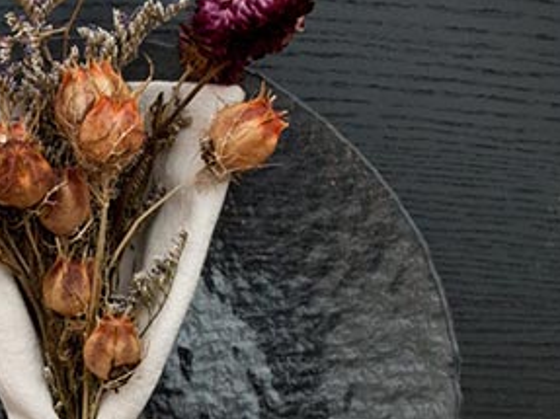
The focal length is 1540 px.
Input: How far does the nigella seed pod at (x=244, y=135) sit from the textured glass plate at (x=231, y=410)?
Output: 11 centimeters
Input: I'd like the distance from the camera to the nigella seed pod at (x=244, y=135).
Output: 51 centimeters
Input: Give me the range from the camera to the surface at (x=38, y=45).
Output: 53 centimeters
